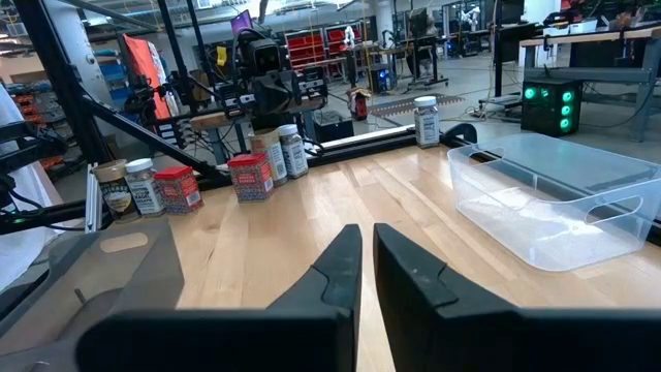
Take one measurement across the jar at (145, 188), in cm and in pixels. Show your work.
Real size ~ 4.8 cm
Edge pixels: (132, 192), (157, 185)
Apparent size = sqrt((157 - 132)**2 + (192 - 185)**2) = 26 px
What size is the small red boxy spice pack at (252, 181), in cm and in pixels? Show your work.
Real size ~ 8.5 cm
Edge pixels: (246, 154), (257, 199)
Apparent size = sqrt((257 - 246)**2 + (199 - 154)**2) = 46 px
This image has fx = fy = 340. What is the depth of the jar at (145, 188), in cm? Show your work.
Distance from the camera = focal length * real size / apparent size = 340 * 4.8 / 26 = 62.8 cm
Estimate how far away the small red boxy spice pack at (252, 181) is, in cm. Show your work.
Distance from the camera = focal length * real size / apparent size = 340 * 8.5 / 46 = 62.8 cm
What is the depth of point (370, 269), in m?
0.385
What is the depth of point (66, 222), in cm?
73.2
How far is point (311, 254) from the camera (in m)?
0.430
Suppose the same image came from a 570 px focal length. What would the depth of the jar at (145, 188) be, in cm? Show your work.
Distance from the camera = focal length * real size / apparent size = 570 * 4.8 / 26 = 105.2 cm
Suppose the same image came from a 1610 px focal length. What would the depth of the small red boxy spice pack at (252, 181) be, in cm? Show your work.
Distance from the camera = focal length * real size / apparent size = 1610 * 8.5 / 46 = 297.5 cm
